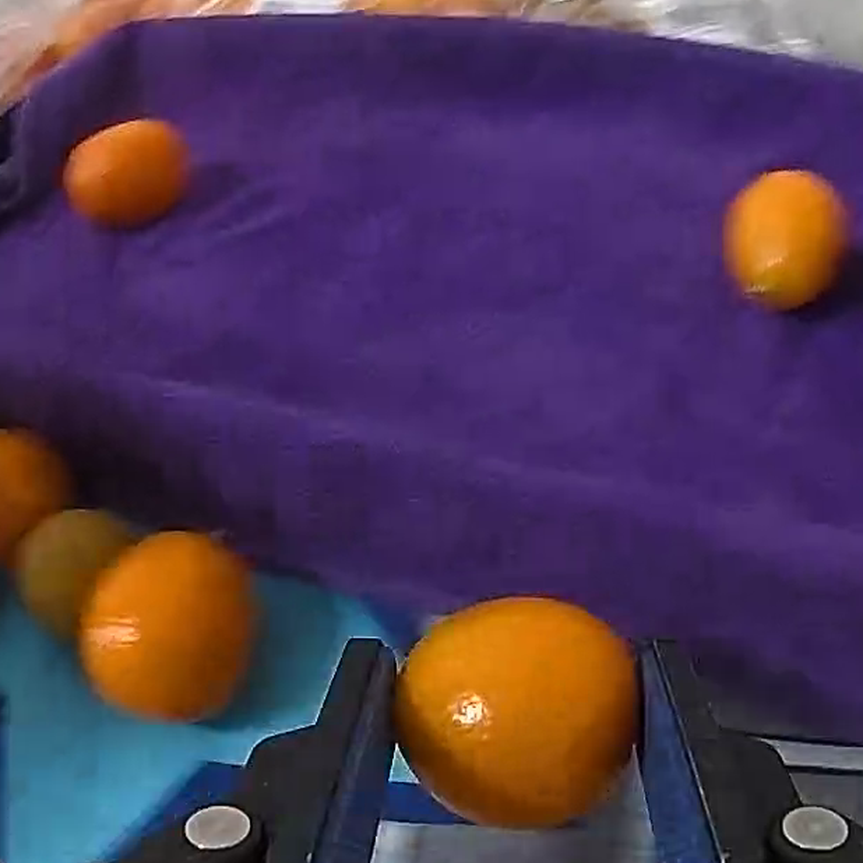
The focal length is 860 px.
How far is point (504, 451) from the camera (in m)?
0.19
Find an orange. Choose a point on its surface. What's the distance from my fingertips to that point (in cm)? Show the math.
Where the fingertips would meet: at (523, 682), depth ≈ 12.9 cm
Orange: at (517, 712), depth ≈ 9.7 cm
Ahead = object depth - fingertip depth = 9.7 - 12.9 = -3.2 cm
Right of the fingertips ≈ -0.1 cm
Down from the fingertips ≈ -0.5 cm
Straight-line distance = sqrt(ahead^2 + right^2 + down^2) = sqrt((-3.2)^2 + (-0.1)^2 + (-0.5)^2) = 3.2 cm
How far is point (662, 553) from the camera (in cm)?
13.5
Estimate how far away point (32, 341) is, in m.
0.22
